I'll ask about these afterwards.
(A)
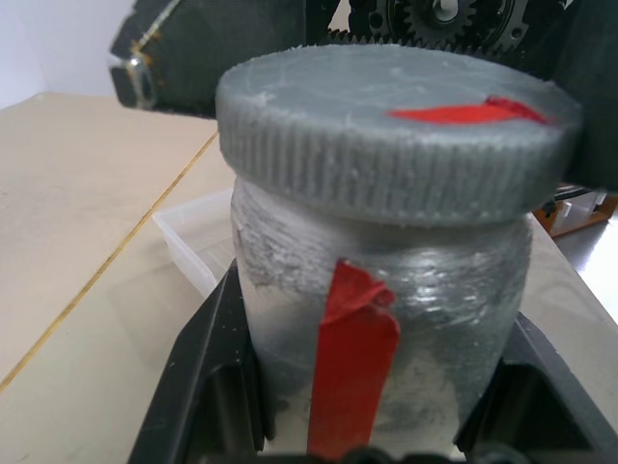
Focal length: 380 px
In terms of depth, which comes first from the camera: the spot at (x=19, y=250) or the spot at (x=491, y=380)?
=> The spot at (x=491, y=380)
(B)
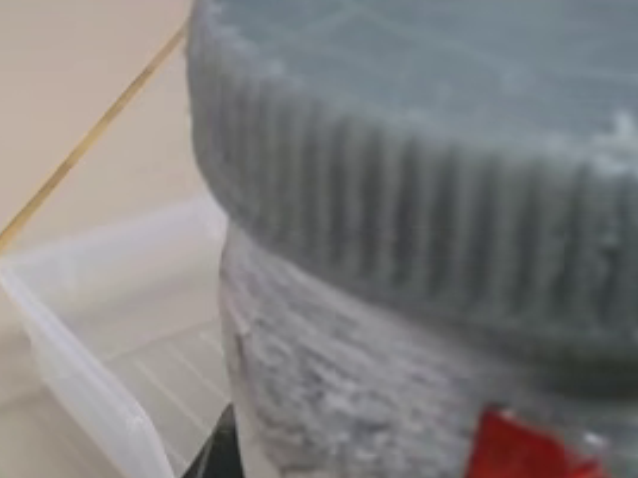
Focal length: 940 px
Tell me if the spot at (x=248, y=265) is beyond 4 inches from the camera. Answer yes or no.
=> No
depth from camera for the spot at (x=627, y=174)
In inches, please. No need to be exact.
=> 2 inches
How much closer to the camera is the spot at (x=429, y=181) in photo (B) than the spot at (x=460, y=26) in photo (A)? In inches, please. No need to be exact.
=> 2 inches
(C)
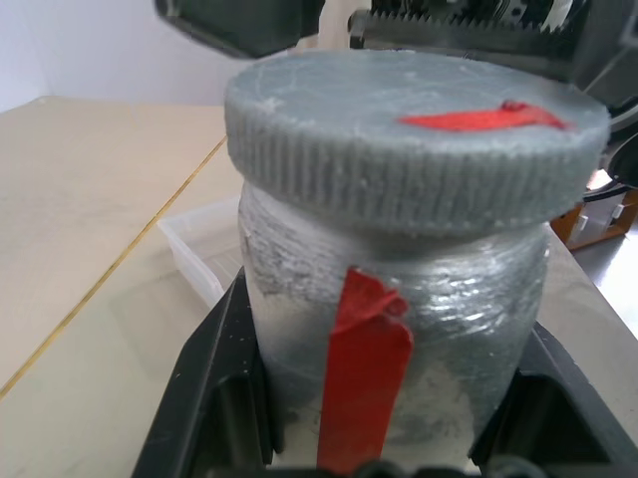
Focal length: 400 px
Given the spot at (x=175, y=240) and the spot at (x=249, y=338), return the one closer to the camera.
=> The spot at (x=249, y=338)
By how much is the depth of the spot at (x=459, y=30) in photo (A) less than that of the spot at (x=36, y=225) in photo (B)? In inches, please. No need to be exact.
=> 12 inches
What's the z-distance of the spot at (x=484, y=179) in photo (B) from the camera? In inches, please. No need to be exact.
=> 2 inches
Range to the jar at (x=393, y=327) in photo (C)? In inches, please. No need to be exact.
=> 2 inches
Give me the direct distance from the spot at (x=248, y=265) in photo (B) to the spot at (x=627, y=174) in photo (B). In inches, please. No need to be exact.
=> 1 inch
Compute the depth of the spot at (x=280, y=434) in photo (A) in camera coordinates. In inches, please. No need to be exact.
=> 3 inches
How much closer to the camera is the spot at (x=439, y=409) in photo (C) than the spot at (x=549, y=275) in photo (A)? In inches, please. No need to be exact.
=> 10 inches
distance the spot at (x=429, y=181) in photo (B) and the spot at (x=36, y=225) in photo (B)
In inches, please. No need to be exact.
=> 15 inches
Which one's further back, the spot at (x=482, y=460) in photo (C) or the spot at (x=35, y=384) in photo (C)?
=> The spot at (x=35, y=384) in photo (C)
